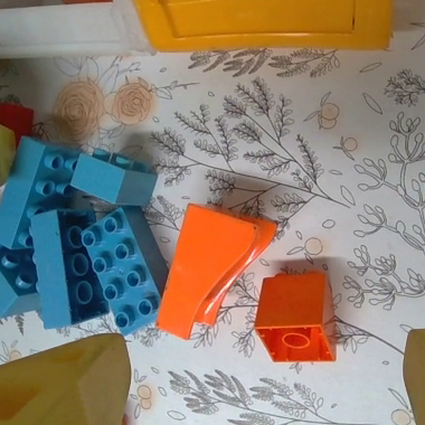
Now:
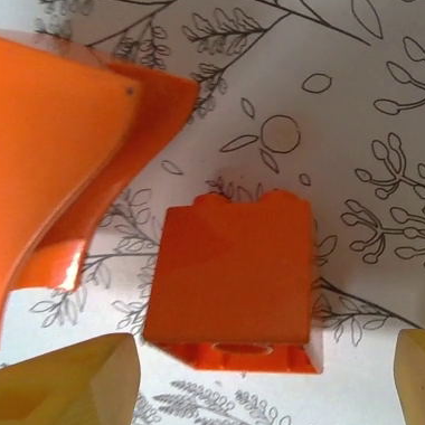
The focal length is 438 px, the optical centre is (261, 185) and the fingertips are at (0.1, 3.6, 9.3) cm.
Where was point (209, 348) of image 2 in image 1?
[281, 340]
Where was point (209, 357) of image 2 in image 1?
[281, 349]
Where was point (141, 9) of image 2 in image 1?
[253, 193]
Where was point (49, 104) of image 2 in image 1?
[224, 233]
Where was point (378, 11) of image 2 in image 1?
[352, 194]
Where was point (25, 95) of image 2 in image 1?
[215, 230]
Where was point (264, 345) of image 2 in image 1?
[307, 336]
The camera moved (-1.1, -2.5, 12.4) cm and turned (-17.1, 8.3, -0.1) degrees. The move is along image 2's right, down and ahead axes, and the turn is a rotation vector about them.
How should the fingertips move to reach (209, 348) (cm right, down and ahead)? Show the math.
Match in image 1: (281, 340)
Lens distortion: small
With the camera's turn undone = (281, 340) rotated by (17.1, -8.3, 0.1) degrees = (217, 203)
Shift in y = 203 − 348 = -145 px
Pixels from centre = 203 − 185 = 18 px
Depth = (focal length × move down − pixels from centre × move ahead) / shift = (438 × (-2.5) − 18 × 12.4) / (-145) = (-1095 − 223.2) / (-145) = -1318.2 / (-145) = 9.1 cm
Right of the camera = (x − centre x) × depth / focal length = (209 − 261) × 9.1 / 438 = -1.1 cm
Down from the camera = (y − centre y) × depth / focal length = (348 − 185) × 9.1 / 438 = 3.4 cm
Offset = (right, down, depth) − fingertips = (-1.1, 3.4, 9.1) − (0.1, 3.6, 9.3) = (-1.2, -0.2, -0.2) cm
Is that point where the fingertips would close? yes
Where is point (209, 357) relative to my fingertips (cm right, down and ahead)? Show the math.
Match in image 1: (281, 349)
Lens distortion: small
With the camera's turn undone = (281, 349) rotated by (17.1, -8.3, 0.1) degrees = (218, 211)
Shift in y = 211 − 357 = -146 px
Pixels from centre = 211 − 185 = 26 px
Depth = (focal length × move down − pixels from centre × move ahead) / shift = (438 × (-2.5) − 26 × 12.4) / (-146) = (-1095 − 322.4) / (-146) = -1417.4 / (-146) = 9.7 cm
Right of the camera = (x − centre x) × depth / focal length = (209 − 261) × 9.7 / 438 = -1.2 cm
Down from the camera = (y − centre y) × depth / focal length = (357 − 185) × 9.7 / 438 = 3.8 cm
Offset = (right, down, depth) − fingertips = (-1.2, 3.8, 9.7) − (0.1, 3.6, 9.3) = (-1.3, 0.2, 0.4) cm
Is that point where the fingertips would close? yes
